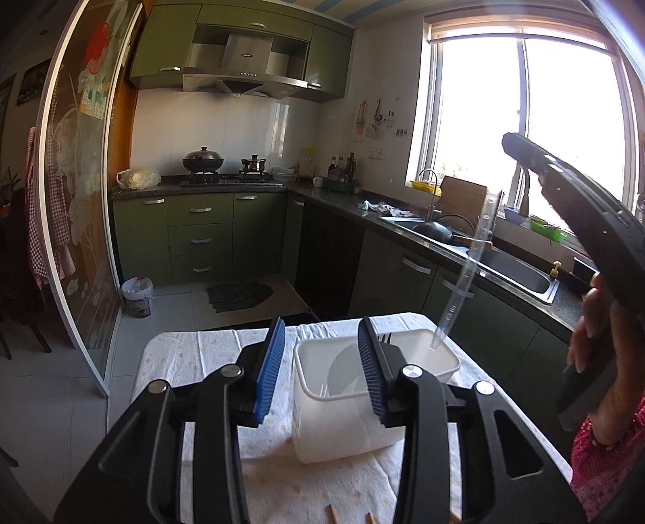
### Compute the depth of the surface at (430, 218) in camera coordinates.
The camera is 120.4 cm from the surface at (430, 218).

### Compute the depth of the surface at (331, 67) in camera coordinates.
The camera is 159.8 cm from the surface at (331, 67).

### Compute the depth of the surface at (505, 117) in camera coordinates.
The camera is 90.9 cm from the surface at (505, 117).

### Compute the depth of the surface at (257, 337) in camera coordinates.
The camera is 41.2 cm from the surface at (257, 337).

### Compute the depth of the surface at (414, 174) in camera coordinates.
The camera is 150.9 cm from the surface at (414, 174).

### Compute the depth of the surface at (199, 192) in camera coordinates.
The camera is 143.3 cm from the surface at (199, 192).

